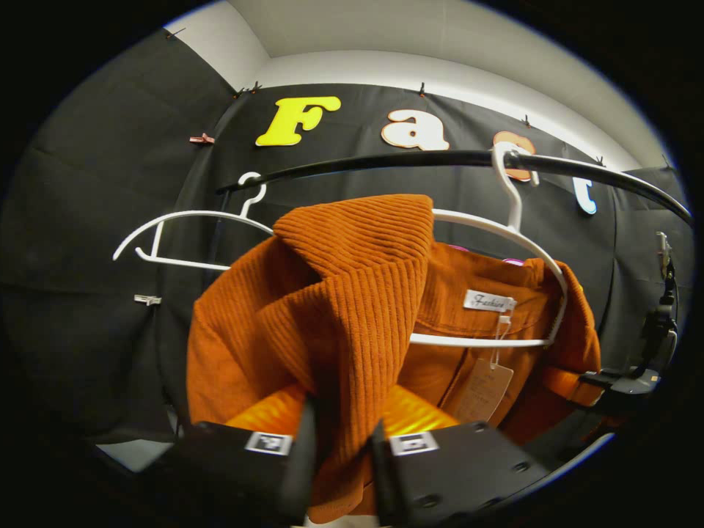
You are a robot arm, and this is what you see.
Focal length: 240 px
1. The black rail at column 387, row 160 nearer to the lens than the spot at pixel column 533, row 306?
No
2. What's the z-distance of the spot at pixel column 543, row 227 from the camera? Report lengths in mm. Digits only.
614
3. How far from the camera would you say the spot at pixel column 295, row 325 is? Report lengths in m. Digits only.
0.099
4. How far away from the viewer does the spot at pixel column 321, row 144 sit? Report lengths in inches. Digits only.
27.8
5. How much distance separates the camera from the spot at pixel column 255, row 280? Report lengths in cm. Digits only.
12.0
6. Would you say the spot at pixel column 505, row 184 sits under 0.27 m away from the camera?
Yes
